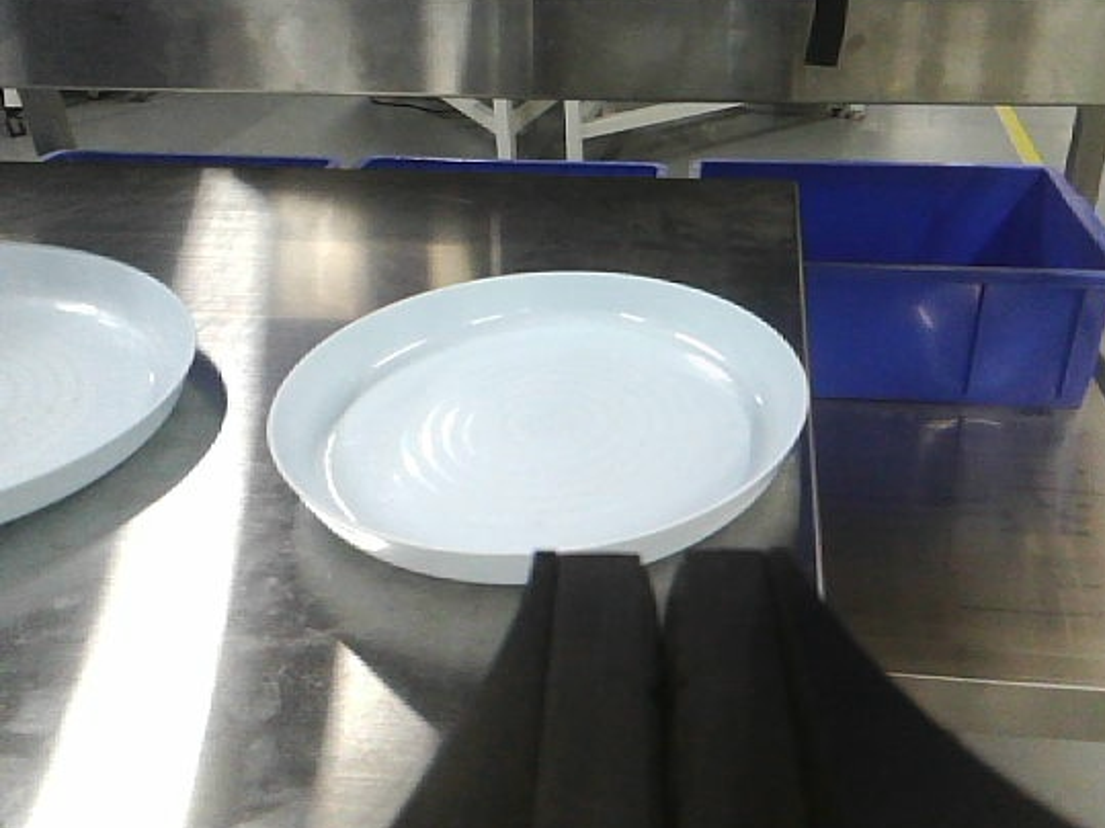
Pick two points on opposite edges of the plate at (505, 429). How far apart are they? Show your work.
Physical span ≈ 17.7 cm
Edge pixels: (277, 467), (805, 381)
Span in pixels = √((805 - 277)² + (467 - 381)²) = 535 px
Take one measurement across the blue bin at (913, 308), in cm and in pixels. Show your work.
Physical span ≈ 25.4 cm
Edge pixels: (911, 399), (917, 164)
Span in pixels = √((917 - 911)² + (399 - 164)²) = 235 px
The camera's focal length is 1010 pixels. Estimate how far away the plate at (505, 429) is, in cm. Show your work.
Distance = focal length × physical span / span in pixels = 1010 × 17.7 / 535 = 33.4 cm
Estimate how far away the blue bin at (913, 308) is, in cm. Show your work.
Distance = focal length × physical span / span in pixels = 1010 × 25.4 / 235 = 109.2 cm
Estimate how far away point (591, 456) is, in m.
0.349
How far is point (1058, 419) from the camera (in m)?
1.041
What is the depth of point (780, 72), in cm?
55.8
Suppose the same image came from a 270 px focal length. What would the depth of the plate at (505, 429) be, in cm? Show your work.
Distance = focal length × physical span / span in pixels = 270 × 17.7 / 535 = 8.9 cm
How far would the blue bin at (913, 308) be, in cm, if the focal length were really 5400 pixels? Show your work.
Distance = focal length × physical span / span in pixels = 5400 × 25.4 / 235 = 583.7 cm
